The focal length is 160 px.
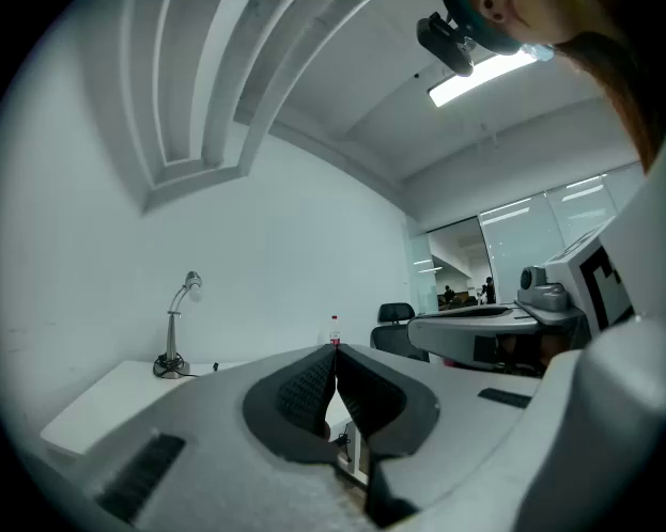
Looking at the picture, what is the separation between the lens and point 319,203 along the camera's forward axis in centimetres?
123.0

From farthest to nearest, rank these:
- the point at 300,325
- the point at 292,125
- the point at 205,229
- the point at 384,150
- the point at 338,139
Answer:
the point at 384,150
the point at 338,139
the point at 292,125
the point at 300,325
the point at 205,229

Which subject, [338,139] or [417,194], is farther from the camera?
[417,194]

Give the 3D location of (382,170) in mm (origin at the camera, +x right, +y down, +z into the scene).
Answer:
(794, -1554, 2331)

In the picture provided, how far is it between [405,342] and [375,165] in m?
2.44

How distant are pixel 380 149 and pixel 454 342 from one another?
113.05 inches

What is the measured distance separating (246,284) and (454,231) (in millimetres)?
3089

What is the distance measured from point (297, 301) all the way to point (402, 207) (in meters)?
2.31

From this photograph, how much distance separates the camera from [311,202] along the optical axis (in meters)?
1.18

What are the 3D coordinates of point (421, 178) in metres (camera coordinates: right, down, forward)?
(1.584, -1.563, 2.467)

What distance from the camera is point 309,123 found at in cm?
156.4

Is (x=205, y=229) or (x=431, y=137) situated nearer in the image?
(x=205, y=229)

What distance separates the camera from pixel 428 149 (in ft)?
6.67

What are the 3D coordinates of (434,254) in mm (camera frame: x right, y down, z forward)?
(1848, -205, 2651)

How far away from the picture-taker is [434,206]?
2313mm

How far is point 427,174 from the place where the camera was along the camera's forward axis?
2392 mm

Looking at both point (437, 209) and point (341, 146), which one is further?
point (437, 209)

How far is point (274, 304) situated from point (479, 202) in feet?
9.46

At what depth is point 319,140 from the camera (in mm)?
1613

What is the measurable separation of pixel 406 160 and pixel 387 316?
2.56 meters

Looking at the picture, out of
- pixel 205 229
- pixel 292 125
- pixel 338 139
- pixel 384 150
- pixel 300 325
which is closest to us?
pixel 205 229

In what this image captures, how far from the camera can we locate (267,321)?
0.83m

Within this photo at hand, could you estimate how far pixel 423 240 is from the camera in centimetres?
234.6
